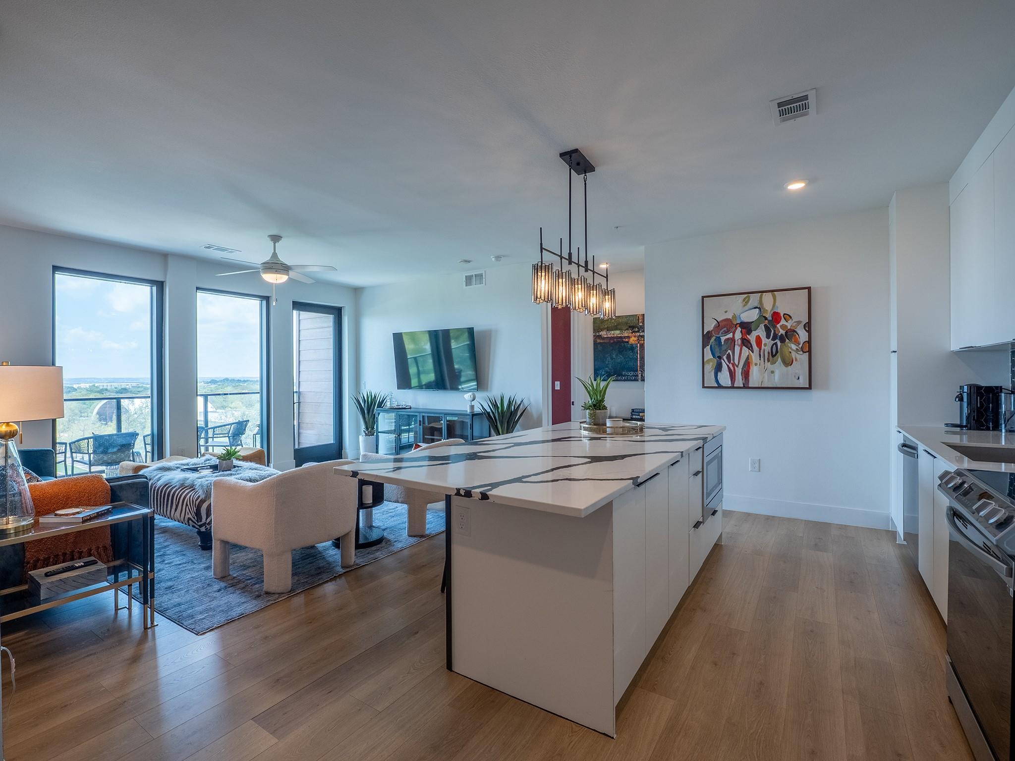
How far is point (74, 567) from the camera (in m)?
2.37
